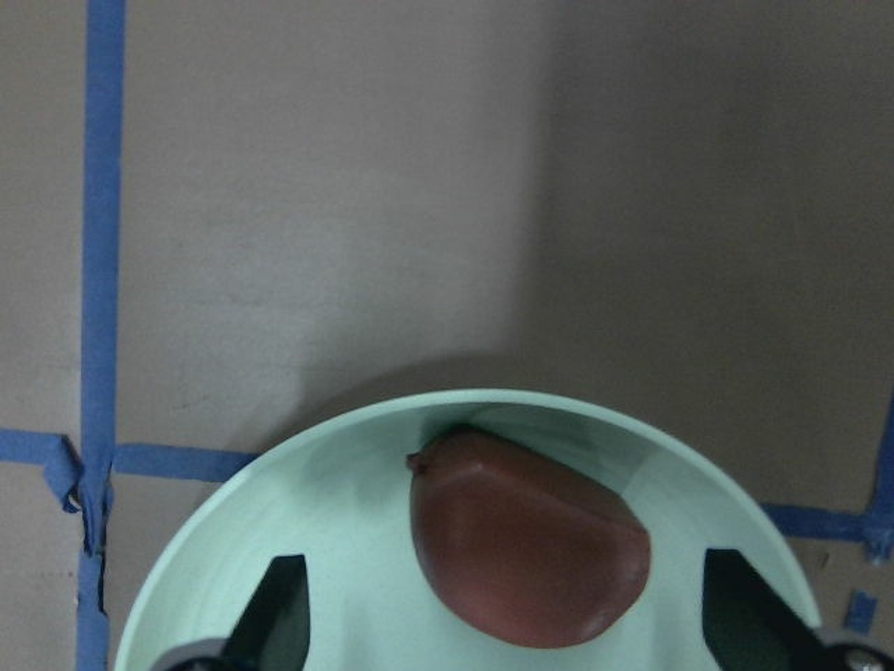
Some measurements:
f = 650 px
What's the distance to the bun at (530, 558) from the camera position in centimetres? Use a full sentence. The photo places the bun at (530, 558) at a depth of 15.3 centimetres.
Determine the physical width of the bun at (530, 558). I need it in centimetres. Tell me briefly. The true width of the bun at (530, 558) is 6.1 centimetres.
